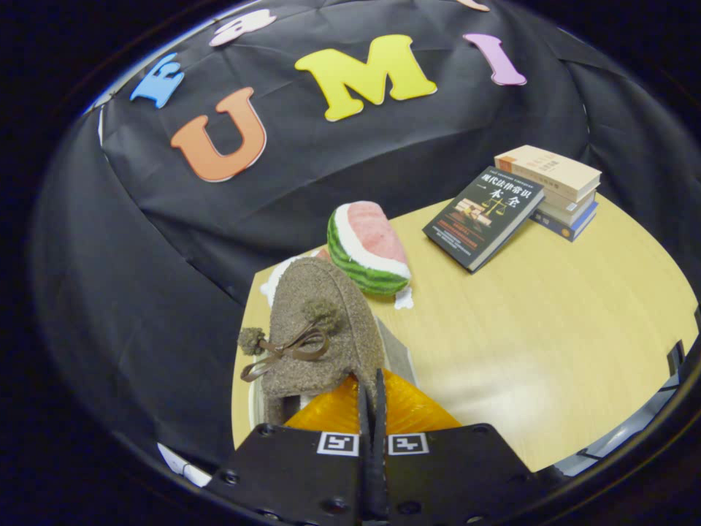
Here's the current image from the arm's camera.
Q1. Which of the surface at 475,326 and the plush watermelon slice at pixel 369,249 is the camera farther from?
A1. plush watermelon slice at pixel 369,249

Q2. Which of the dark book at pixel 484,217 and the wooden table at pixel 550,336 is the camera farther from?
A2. dark book

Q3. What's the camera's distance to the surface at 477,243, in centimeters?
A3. 41.9

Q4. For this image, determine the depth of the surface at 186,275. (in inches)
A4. 30.2

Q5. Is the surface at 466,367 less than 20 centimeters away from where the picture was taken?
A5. No.

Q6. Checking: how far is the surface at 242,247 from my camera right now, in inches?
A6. 32.0

